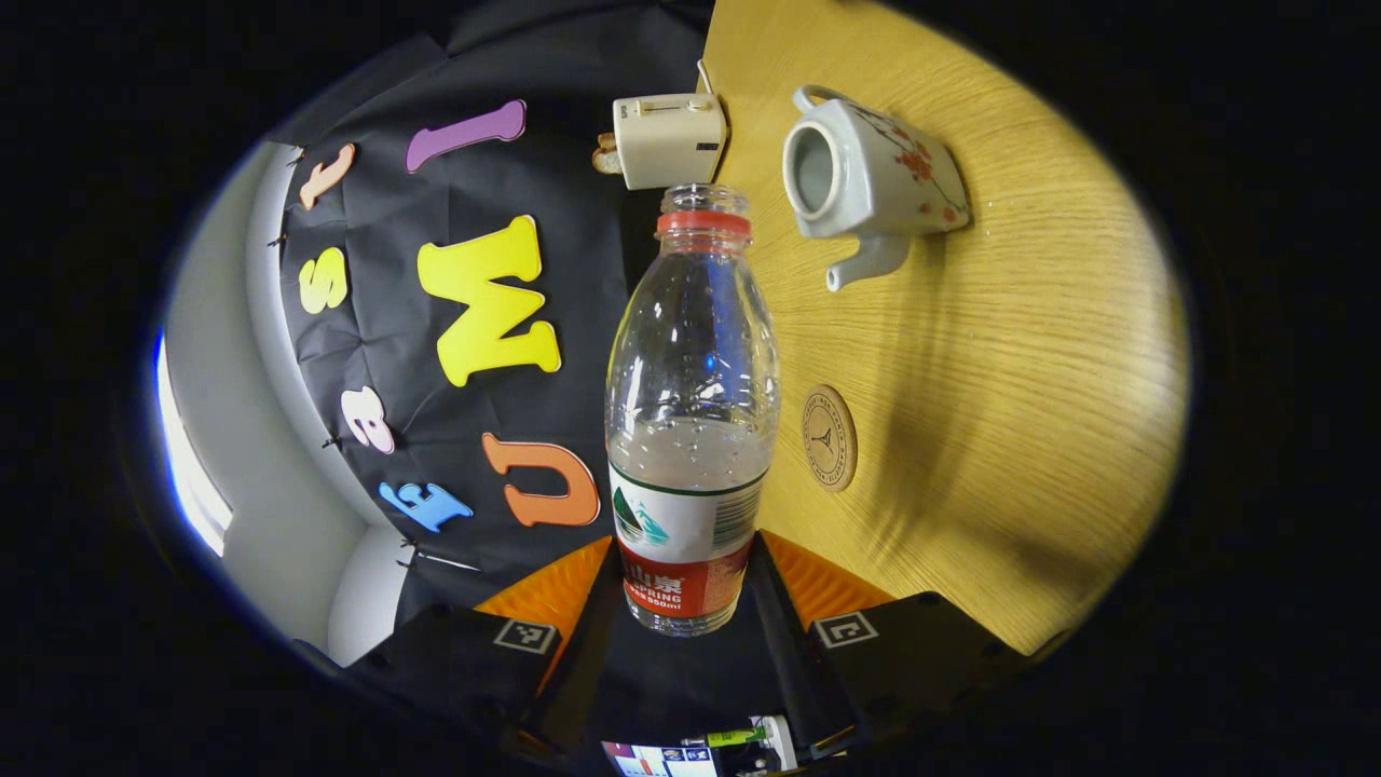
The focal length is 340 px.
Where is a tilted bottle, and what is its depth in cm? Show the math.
Pixel: (691, 410)
Edge pixels: (605, 410), (778, 410)
Apparent span = 778 - 605 = 173 px
Real span ≈ 5.3 cm
Depth = focal length * real span / apparent span = 340 * 5.3 / 173 = 10.4 cm
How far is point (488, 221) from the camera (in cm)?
52.9
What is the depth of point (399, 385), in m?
0.637
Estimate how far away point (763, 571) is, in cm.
11.0
